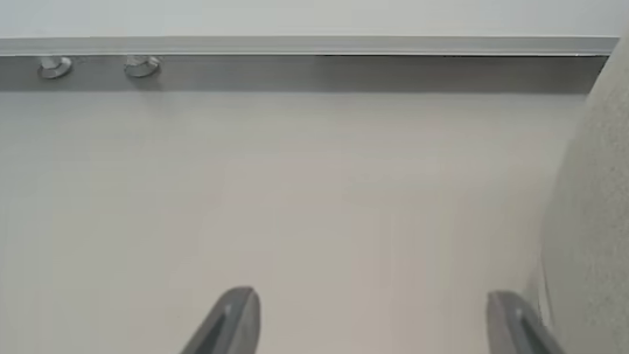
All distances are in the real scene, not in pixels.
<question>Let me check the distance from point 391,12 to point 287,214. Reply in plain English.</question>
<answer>From point 391,12 to point 287,214 it is 20.7 cm.</answer>
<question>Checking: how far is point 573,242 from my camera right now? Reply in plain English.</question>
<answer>In camera coordinates, point 573,242 has a depth of 27.0 cm.</answer>
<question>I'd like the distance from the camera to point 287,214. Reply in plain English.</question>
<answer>The photo places point 287,214 at a depth of 52.2 cm.</answer>
